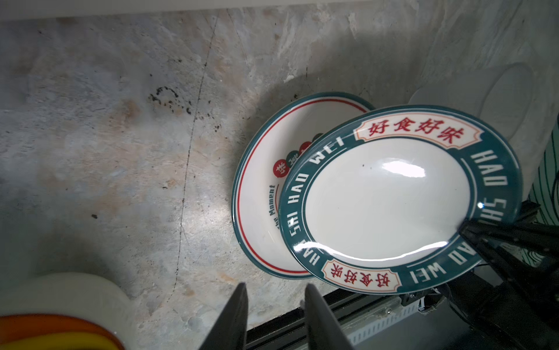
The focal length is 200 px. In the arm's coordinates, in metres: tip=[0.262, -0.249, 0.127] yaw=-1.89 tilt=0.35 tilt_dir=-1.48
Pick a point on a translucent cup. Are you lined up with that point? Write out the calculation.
Translucent cup: pixel (492, 92)
Where the gripper would land: (239, 203)
Error right in the image ≈ 0.206 m
Error up in the image ≈ 0.090 m
Image right, in the arm's axes = (cos(yaw), sin(yaw)) = (cos(-1.89), sin(-1.89)) = (-0.314, -0.949)
Image up, in the arm's axes = (-sin(yaw), cos(yaw)) = (0.949, -0.314)
Move = error right × image right + error up × image up = 0.206 × (-0.314, -0.949) + 0.090 × (0.949, -0.314) = (0.021, -0.224) m
Target = tip + move = (0.262, -0.249) + (0.021, -0.224) = (0.283, -0.473) m
Length of the move = √(0.021² + (-0.224)²) = 0.225 m
Lined up (within 0.02 m)? 0.225 ≥ 0.02, so no
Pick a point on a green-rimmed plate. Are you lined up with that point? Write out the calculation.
Green-rimmed plate: pixel (410, 169)
Where the gripper would land: (239, 203)
Error right in the image ≈ 0.140 m
Error up in the image ≈ 0.032 m
Image right, in the arm's axes = (cos(yaw), sin(yaw)) = (cos(-1.89), sin(-1.89)) = (-0.314, -0.949)
Image up, in the arm's axes = (-sin(yaw), cos(yaw)) = (0.949, -0.314)
Move = error right × image right + error up × image up = 0.140 × (-0.314, -0.949) + 0.032 × (0.949, -0.314) = (-0.014, -0.143) m
Target = tip + move = (0.262, -0.249) + (-0.014, -0.143) = (0.248, -0.392) m
Length of the move = √((-0.014)² + (-0.143)²) = 0.144 m
Lined up (within 0.02 m)? 0.144 ≥ 0.02, so no
